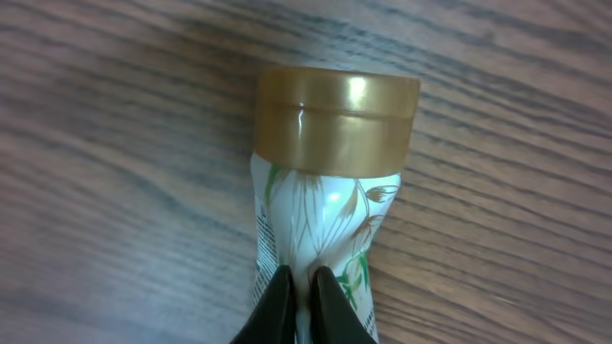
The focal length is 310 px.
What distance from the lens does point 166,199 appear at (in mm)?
126

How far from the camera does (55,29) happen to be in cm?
10.8

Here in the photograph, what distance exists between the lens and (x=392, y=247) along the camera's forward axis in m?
0.140

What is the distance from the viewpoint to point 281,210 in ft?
0.317

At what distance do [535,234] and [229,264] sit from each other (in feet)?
0.466

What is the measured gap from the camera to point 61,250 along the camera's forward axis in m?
0.128

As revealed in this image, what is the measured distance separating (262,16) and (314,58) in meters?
0.024

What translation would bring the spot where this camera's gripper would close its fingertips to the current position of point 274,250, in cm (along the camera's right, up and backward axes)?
(-0.9, 0.8, -1.0)

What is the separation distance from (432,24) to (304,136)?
0.231ft

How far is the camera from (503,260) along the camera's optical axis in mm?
147

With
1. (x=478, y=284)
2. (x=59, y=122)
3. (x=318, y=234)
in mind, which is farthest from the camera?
(x=478, y=284)

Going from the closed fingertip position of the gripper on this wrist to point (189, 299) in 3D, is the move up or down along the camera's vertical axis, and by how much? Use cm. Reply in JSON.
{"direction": "down", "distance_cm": 2.3}

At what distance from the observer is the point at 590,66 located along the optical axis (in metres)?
0.127

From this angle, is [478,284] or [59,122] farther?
[478,284]

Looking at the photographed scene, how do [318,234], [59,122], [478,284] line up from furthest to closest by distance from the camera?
1. [478,284]
2. [59,122]
3. [318,234]

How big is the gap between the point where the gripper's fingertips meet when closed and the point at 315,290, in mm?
14

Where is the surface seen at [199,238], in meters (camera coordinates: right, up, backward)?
(-0.044, -0.029, -0.132)

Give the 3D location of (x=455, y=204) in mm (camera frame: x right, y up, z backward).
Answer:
(68, -15, -138)

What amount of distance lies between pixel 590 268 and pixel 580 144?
65mm

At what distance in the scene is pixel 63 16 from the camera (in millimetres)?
107

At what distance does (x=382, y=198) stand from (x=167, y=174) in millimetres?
84

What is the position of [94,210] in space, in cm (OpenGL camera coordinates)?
(-8.5, -1.6, -12.5)

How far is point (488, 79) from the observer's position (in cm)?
12.5

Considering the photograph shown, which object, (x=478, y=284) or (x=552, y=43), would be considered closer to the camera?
(x=552, y=43)

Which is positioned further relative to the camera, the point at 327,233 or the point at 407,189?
the point at 407,189

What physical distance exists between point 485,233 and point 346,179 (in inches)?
3.48

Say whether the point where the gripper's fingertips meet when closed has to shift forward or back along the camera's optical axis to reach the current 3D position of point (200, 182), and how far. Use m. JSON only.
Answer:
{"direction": "forward", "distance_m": 0.031}
